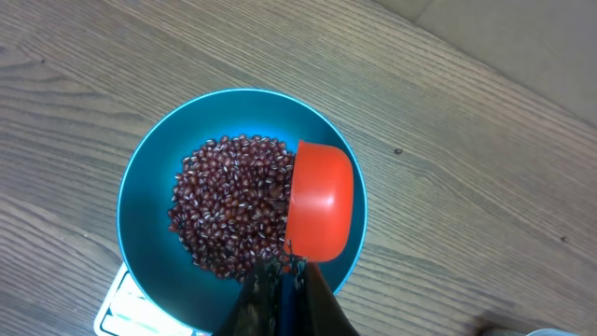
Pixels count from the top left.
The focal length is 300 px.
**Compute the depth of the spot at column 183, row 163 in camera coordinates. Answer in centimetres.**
Approx. 25.1 cm

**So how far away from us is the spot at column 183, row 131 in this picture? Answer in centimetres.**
Approx. 22.5 cm

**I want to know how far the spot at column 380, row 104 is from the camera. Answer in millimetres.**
Approx. 344 mm

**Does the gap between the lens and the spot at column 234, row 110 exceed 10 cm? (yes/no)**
Yes

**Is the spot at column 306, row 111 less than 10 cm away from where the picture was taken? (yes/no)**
No

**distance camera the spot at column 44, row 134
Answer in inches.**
Approx. 11.2 in

